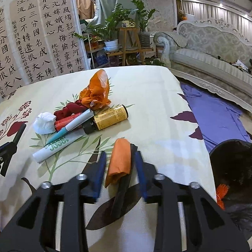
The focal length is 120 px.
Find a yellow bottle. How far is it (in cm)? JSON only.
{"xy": [109, 117], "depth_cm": 17.6}
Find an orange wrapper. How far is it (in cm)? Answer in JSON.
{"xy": [120, 164], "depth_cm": 10.8}
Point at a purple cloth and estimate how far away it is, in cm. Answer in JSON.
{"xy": [215, 112], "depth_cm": 100.6}
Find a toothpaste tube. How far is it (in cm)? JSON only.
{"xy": [59, 147], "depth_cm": 15.8}
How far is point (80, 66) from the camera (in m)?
1.07
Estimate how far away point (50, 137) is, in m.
0.19
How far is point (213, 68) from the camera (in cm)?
97.9
